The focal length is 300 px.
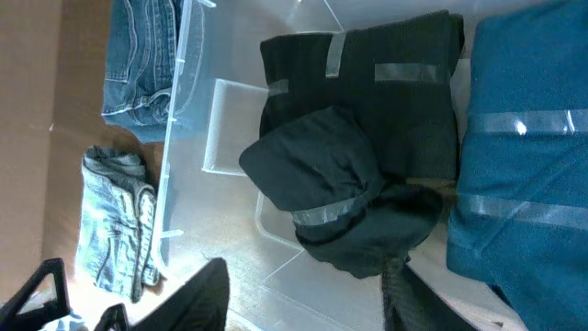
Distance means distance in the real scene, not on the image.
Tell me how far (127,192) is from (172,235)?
0.23 meters

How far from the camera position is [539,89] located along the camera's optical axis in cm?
17.9

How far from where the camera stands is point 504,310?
0.24 metres

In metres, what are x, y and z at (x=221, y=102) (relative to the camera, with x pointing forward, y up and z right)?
(0.289, 0.060, -0.067)

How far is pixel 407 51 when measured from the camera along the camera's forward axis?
228 mm

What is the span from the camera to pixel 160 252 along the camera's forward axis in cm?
26.9

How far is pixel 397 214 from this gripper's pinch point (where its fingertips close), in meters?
0.17

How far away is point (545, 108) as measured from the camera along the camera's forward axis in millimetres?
178

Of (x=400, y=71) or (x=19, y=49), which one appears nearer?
(x=400, y=71)

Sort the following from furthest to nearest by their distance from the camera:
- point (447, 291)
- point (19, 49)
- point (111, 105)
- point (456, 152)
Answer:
point (19, 49) → point (111, 105) → point (447, 291) → point (456, 152)

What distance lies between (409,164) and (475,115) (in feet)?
0.20

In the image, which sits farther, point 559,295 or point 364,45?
point 364,45

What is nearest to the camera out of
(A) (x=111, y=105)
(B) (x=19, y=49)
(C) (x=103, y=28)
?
(A) (x=111, y=105)

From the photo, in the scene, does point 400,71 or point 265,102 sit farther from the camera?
point 265,102

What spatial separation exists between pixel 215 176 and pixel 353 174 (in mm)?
141

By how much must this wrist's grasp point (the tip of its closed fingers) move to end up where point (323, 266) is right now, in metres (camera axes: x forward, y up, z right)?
(0.247, -0.082, 0.038)

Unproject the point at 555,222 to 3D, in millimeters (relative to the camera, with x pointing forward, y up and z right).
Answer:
(178, -35, 160)

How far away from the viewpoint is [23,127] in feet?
2.19

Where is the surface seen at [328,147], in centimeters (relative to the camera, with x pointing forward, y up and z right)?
(22.7, 1.3, 2.8)

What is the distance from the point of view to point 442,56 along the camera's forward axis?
22.2 cm

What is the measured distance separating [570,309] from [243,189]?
0.28m

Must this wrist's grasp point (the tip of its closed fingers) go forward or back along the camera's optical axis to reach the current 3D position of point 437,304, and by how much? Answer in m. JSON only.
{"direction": "back", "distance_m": 0.032}

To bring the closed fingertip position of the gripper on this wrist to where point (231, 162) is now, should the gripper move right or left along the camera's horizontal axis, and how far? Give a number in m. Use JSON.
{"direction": "left", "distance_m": 0.062}

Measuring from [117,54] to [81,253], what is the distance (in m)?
0.34

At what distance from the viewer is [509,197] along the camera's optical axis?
0.634 feet

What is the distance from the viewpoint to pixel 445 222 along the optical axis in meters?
0.27

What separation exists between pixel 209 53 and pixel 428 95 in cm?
19.0
